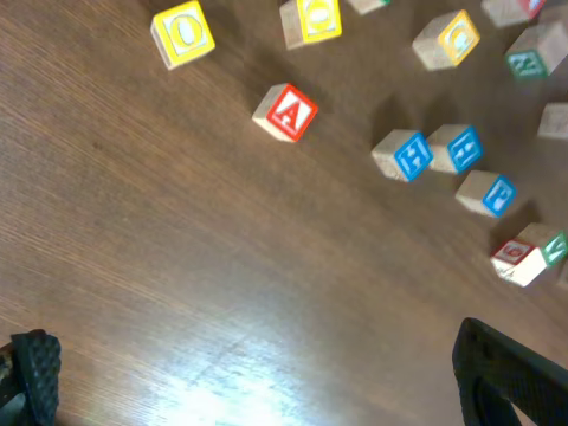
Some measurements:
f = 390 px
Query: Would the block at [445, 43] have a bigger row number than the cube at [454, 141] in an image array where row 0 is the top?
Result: no
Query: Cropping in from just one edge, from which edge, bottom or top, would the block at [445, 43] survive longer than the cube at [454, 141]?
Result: bottom
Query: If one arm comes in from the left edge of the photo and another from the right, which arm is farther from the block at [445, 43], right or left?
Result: left
